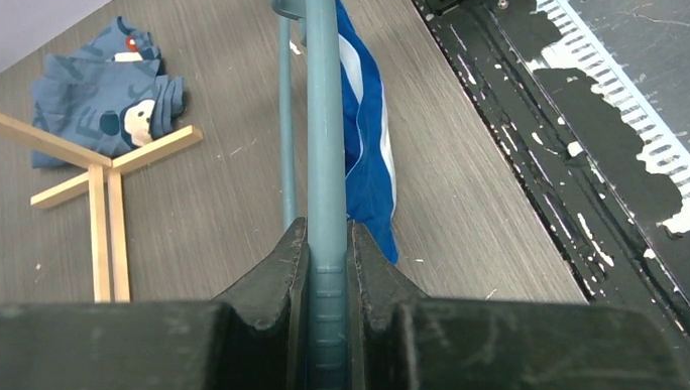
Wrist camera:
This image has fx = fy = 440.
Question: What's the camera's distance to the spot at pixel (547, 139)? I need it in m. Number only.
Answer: 0.417

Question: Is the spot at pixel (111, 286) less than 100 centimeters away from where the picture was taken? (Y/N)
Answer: Y

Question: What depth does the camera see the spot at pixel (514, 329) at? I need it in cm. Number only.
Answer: 3.4

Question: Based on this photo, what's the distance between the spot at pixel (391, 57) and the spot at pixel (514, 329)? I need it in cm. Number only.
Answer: 49.3

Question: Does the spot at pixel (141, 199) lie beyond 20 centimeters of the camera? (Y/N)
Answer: Y

